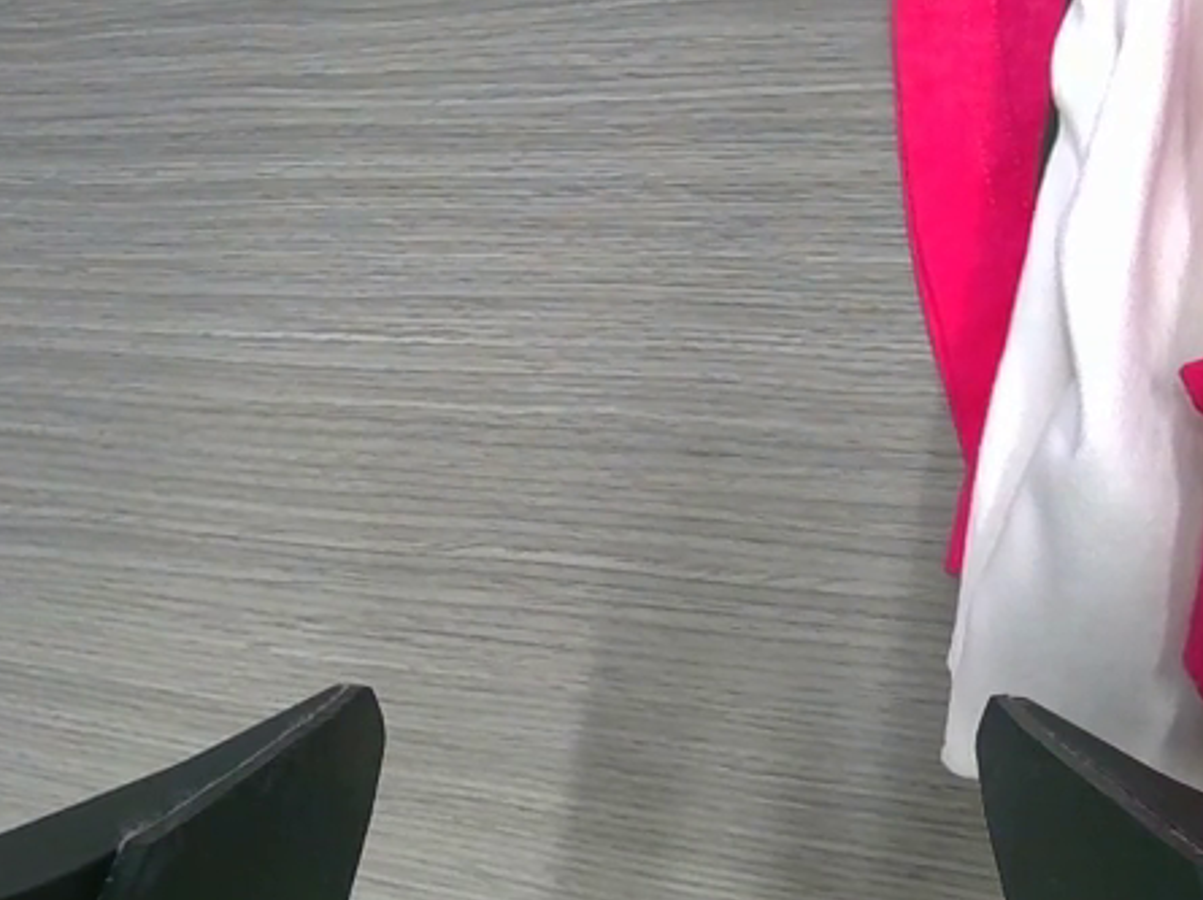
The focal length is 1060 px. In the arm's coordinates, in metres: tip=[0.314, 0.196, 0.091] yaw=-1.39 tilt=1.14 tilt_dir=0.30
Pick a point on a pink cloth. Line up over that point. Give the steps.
Pink cloth: pixel (971, 44)
Spot straight below the gripper: (773, 773)
Offset right in the picture ≈ 0.051 m
Offset up in the picture ≈ 0.161 m
Picture right, in the arm's axes = (cos(yaw), sin(yaw)) = (cos(-1.39), sin(-1.39)) = (0.180, -0.984)
Picture up, in the arm's axes = (-sin(yaw), cos(yaw)) = (0.984, 0.180)
Move = offset right · picture right + offset up · picture up = 0.051 · (0.180, -0.984) + 0.161 · (0.984, 0.180) = (0.168, -0.021) m
New position = tip + move = (0.314, 0.196) + (0.168, -0.021) = (0.482, 0.175) m
Length of the move = √(0.168² + (-0.021)²) = 0.169 m
Lined up before the move (within 0.02 m)? 0.169 ≥ 0.02, so no
